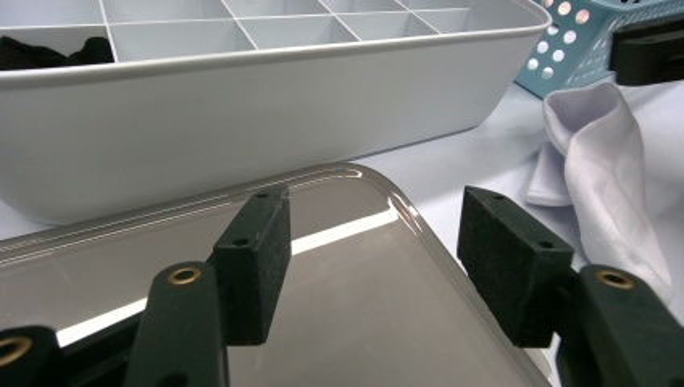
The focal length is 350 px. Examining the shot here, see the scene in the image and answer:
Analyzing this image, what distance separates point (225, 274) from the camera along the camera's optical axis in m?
0.07

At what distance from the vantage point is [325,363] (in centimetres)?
13.6

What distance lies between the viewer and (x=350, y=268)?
0.545ft

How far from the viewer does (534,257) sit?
0.225 ft

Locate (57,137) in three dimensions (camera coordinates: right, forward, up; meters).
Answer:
(-0.097, 0.118, 0.019)

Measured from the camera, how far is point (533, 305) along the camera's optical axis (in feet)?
0.23

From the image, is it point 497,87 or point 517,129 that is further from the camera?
point 517,129

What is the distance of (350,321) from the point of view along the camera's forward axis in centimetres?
14.9

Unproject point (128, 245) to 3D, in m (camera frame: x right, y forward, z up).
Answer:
(-0.094, 0.153, -0.023)

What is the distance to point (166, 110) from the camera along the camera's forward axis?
129mm

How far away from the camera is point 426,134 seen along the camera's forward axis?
233 millimetres

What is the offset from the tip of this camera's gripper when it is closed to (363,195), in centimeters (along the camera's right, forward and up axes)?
(0.2, 8.3, 0.6)

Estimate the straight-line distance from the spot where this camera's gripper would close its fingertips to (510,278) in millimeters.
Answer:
47

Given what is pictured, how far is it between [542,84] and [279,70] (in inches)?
10.28

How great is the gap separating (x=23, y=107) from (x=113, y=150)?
0.097ft

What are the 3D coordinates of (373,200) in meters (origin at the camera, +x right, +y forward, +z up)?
(0.017, 0.195, -0.004)

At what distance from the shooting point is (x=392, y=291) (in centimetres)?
16.2

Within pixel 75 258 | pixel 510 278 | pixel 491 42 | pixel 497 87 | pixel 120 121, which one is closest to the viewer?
pixel 510 278

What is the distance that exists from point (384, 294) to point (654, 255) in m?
0.17

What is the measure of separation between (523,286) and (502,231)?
0.01 metres

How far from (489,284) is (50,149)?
0.480 ft

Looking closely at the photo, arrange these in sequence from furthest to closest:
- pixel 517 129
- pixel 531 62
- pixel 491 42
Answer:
pixel 531 62
pixel 517 129
pixel 491 42

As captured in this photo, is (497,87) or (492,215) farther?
(497,87)

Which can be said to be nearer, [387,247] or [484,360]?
[484,360]

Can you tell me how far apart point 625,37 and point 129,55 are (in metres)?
0.26

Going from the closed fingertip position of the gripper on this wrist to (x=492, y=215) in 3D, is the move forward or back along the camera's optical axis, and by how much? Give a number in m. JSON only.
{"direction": "back", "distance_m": 0.030}

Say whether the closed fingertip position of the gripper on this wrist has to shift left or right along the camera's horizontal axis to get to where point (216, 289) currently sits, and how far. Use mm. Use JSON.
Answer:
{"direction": "left", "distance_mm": 32}
